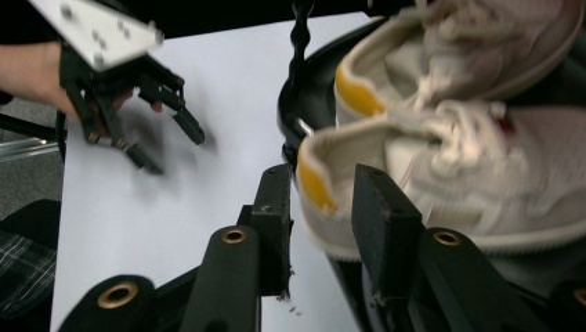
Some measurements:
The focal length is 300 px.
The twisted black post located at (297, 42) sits 248 millimeters from the camera.
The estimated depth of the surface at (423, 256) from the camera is 69 millimeters.
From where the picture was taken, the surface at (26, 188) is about 1099 millimeters away.
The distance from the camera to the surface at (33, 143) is 1203 millimeters.
